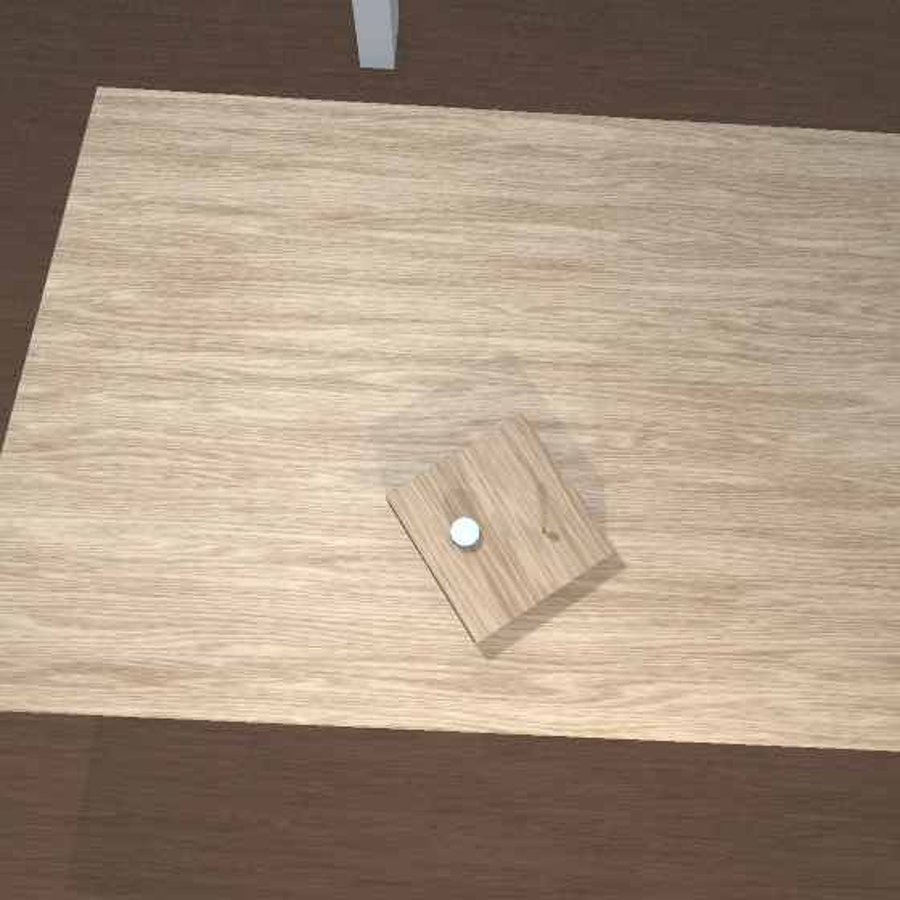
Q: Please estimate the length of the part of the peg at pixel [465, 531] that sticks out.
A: roughly 12 millimeters
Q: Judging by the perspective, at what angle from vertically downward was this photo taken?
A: roughly 17 degrees
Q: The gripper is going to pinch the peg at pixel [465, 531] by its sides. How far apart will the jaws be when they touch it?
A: roughly 21 millimeters
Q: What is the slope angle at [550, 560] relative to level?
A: roughly 0 degrees
